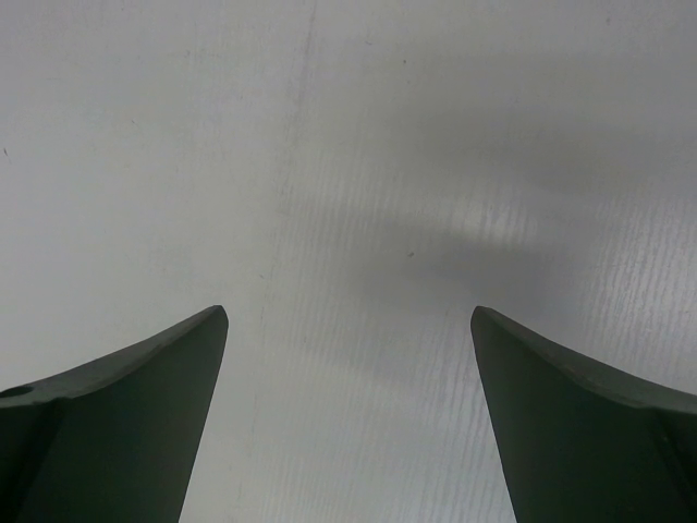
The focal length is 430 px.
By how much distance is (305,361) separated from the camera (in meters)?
0.260

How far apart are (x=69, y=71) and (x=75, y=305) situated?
0.612 feet

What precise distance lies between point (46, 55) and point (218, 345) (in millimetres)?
344

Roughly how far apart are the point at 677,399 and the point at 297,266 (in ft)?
0.672

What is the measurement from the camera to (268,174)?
0.259 meters

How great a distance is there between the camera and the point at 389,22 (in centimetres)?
22.1

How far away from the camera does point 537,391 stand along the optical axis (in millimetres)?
99

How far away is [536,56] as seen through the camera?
19.4 cm

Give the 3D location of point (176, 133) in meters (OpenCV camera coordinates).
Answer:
(-0.118, -0.091, 0.288)

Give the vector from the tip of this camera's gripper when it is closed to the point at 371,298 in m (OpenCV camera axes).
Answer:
(0.014, -0.001, 0.088)

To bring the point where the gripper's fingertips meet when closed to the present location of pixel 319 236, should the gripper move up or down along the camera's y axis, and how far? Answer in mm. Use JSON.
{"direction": "up", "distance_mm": 35}

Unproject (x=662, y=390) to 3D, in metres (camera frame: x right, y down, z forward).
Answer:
(0.057, 0.023, 0.077)

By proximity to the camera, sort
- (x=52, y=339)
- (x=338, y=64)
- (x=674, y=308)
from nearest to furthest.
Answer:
(x=674, y=308) → (x=338, y=64) → (x=52, y=339)

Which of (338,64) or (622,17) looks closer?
(622,17)

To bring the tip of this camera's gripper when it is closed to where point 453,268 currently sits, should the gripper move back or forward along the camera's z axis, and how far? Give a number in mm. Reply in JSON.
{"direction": "forward", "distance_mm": 67}

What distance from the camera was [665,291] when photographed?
0.180 metres

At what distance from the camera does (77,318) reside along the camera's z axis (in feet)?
1.148

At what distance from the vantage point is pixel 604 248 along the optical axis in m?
0.188

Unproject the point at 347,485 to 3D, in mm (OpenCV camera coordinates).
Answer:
(-1, 132, 255)

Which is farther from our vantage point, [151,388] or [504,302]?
[504,302]

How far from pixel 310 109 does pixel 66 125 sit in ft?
0.736

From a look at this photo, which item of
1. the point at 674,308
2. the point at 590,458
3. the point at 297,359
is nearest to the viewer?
the point at 590,458

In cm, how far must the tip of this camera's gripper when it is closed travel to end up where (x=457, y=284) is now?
8.8

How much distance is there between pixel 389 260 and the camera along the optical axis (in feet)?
0.758

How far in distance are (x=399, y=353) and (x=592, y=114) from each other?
0.485ft

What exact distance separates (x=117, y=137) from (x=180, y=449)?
0.279 m

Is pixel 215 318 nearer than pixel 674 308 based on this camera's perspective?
Yes
